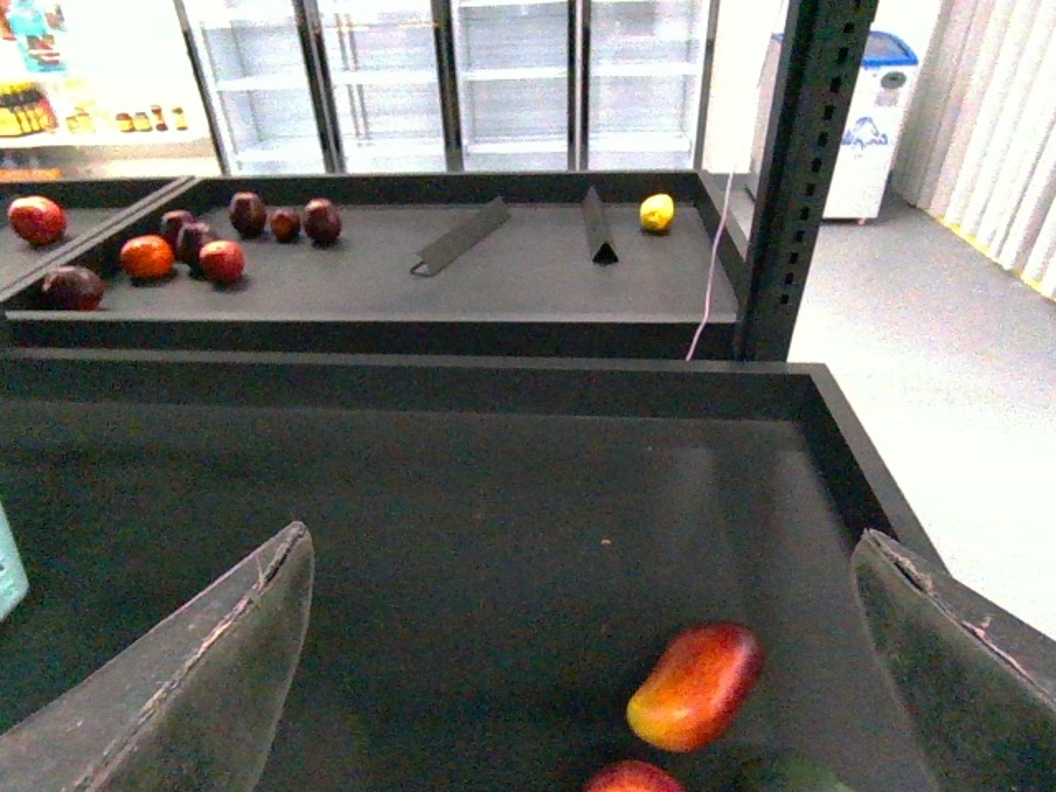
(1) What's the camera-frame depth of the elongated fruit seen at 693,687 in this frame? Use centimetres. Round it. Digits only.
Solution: 46
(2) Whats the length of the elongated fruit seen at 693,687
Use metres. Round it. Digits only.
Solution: 0.11
